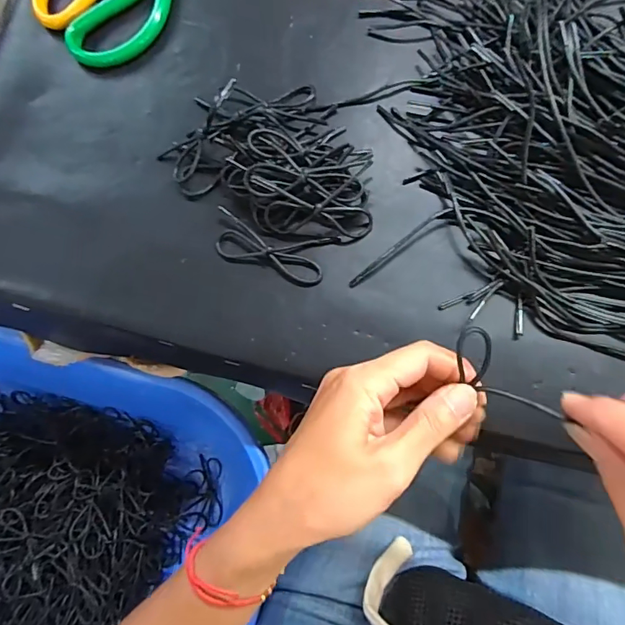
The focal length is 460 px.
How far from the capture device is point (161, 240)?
0.323 meters

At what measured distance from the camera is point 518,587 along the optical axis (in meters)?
0.385

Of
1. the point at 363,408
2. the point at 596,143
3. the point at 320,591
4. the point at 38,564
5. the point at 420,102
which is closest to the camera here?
the point at 363,408

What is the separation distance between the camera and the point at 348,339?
0.956 ft

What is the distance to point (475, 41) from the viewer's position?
304 mm

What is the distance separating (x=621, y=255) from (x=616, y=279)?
15 mm

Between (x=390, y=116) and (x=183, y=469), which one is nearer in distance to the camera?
(x=390, y=116)

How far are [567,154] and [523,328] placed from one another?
107 mm

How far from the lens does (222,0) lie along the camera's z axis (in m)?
0.347

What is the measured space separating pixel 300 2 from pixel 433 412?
1.008ft

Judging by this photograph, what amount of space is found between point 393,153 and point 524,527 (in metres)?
0.350

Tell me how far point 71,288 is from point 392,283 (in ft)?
0.731

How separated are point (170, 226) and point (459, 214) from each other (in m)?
0.194

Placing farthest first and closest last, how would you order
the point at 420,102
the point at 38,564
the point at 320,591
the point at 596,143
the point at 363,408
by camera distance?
the point at 38,564
the point at 320,591
the point at 420,102
the point at 596,143
the point at 363,408

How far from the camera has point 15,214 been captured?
33.7 cm

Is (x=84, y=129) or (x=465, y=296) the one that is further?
(x=84, y=129)

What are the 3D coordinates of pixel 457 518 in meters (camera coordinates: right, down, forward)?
(0.134, 0.188, 0.424)

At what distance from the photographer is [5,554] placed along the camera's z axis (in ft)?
1.609

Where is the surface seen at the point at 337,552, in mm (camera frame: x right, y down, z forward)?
(22, 197, 386)

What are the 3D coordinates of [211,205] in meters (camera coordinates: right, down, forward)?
(-0.069, -0.074, 0.321)

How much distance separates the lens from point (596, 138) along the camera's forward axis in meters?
0.262

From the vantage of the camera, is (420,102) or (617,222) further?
(420,102)

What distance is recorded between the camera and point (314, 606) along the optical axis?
1.201 ft
